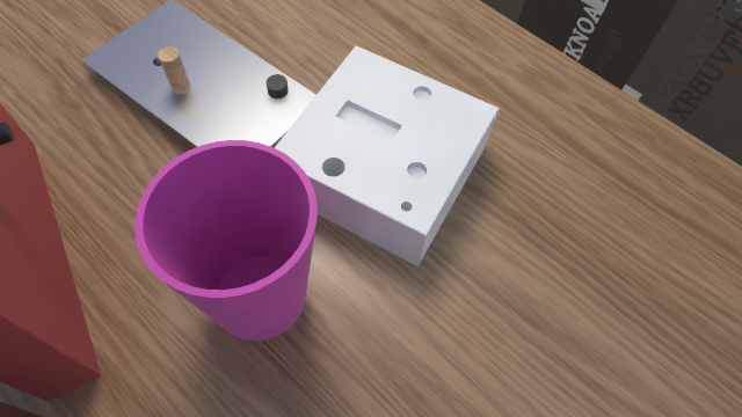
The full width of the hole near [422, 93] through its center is 1 cm.
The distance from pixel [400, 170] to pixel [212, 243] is 10 cm.
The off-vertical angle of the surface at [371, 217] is 0 degrees.
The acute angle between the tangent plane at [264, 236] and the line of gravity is 7 degrees.
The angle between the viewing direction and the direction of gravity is 29 degrees.
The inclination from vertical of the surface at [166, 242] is 7 degrees.
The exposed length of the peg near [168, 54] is 3 cm.
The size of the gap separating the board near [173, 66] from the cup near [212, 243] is 4 cm.
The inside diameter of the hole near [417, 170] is 1 cm.
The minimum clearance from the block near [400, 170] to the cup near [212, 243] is 3 cm.
